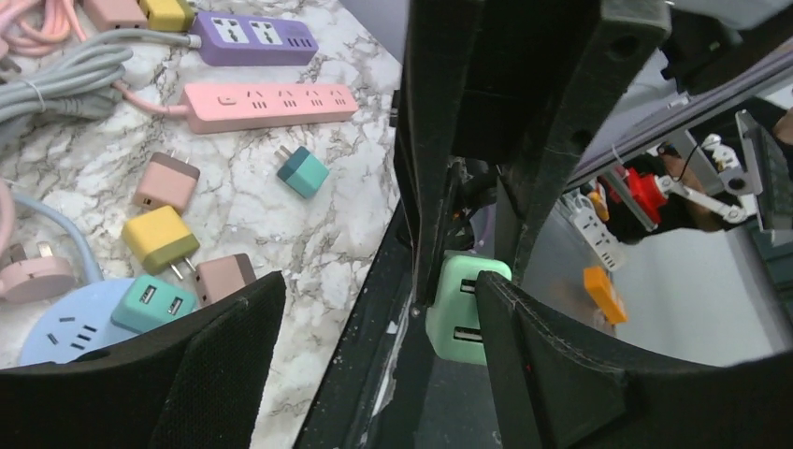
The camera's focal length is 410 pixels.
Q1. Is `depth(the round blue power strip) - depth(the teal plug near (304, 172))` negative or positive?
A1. negative

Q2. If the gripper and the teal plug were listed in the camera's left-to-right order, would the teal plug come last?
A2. no

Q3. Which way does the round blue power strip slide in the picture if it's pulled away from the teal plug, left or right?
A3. left

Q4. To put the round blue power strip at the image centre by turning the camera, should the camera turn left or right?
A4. left

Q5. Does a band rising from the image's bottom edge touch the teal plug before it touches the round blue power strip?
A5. no

